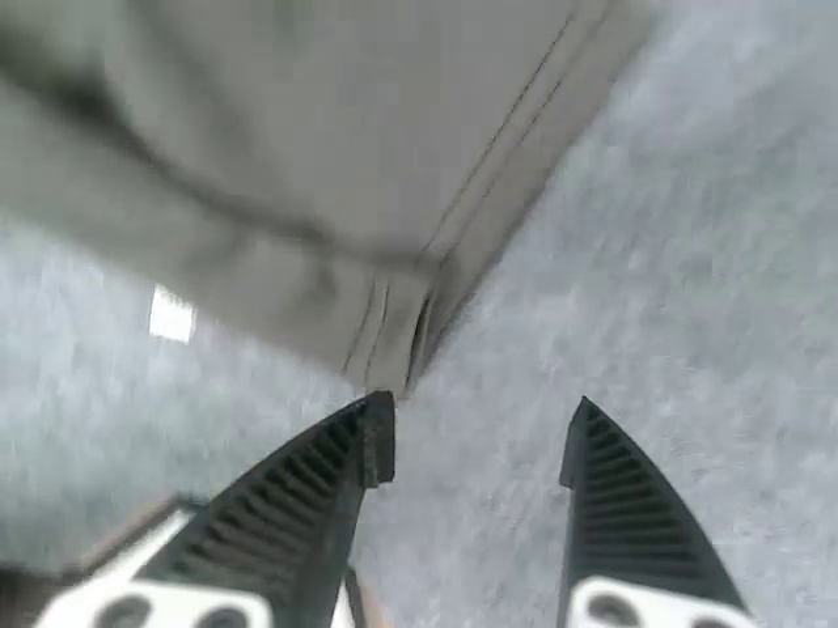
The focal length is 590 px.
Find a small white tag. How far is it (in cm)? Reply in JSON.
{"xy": [172, 315], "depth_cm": 19.6}
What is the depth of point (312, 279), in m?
0.192
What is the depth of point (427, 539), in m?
0.229
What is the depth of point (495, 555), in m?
0.234
